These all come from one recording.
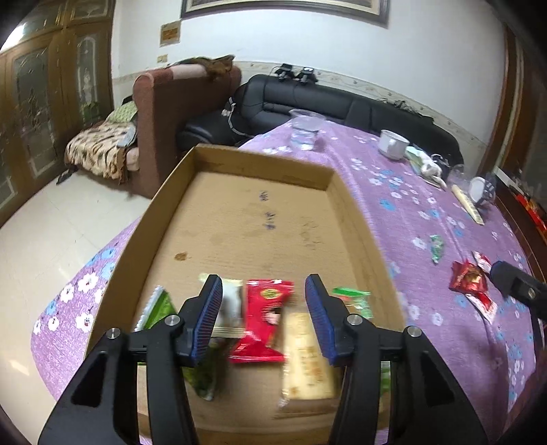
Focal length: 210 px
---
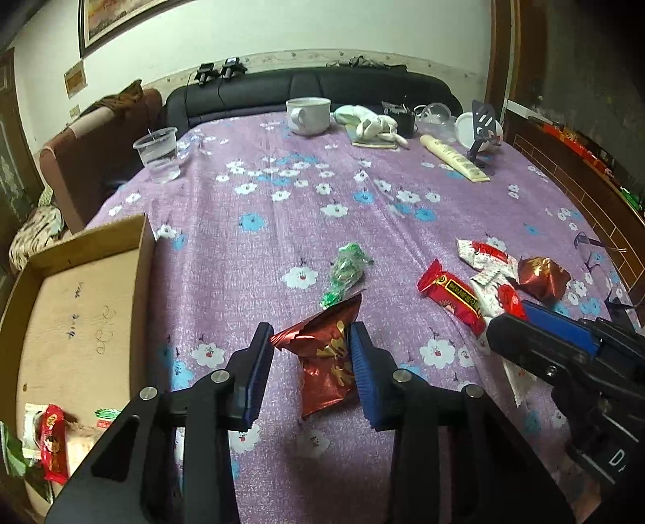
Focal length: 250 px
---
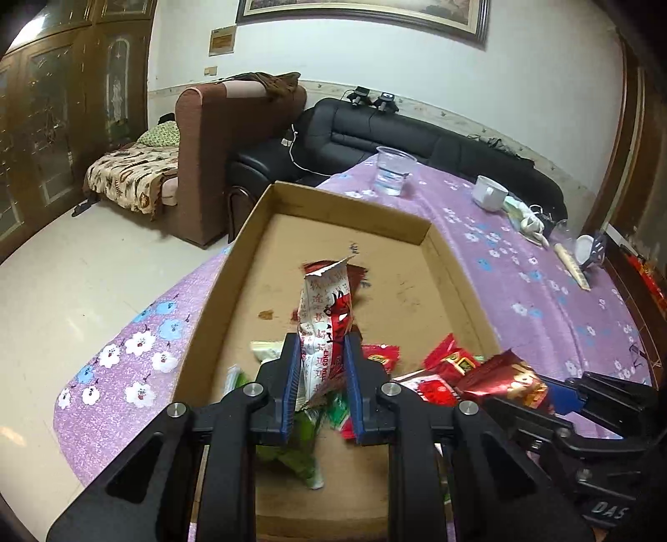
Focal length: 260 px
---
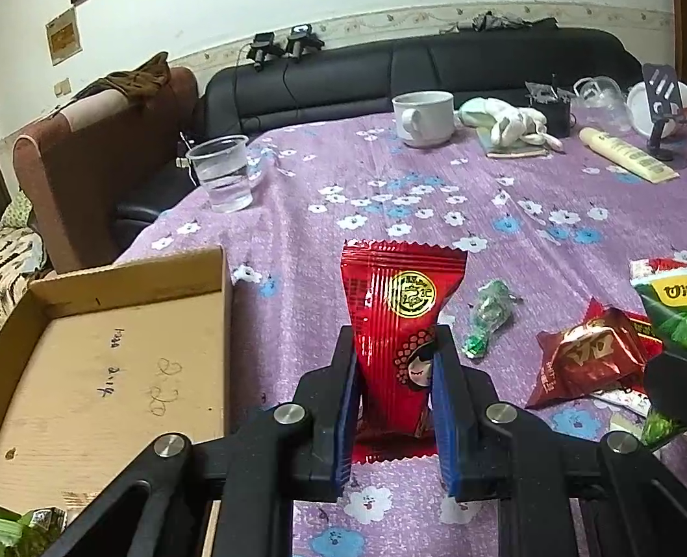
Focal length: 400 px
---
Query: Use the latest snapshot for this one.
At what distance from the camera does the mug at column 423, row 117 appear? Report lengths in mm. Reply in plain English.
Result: The range from the camera to the mug at column 423, row 117 is 484 mm.
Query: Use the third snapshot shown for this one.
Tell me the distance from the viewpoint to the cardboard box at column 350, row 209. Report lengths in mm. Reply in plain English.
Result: The distance from the camera to the cardboard box at column 350, row 209 is 295 mm.
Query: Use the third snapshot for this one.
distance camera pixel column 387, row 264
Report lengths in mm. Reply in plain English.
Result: The picture puts pixel column 387, row 264 at a depth of 266 mm.
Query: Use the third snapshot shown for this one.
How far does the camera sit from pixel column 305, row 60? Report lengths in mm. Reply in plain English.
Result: From the lens, pixel column 305, row 60 is about 1423 mm away.
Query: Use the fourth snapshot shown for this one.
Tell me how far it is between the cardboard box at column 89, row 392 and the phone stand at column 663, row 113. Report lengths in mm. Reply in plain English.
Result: The straight-line distance between the cardboard box at column 89, row 392 and the phone stand at column 663, row 113 is 641 mm.
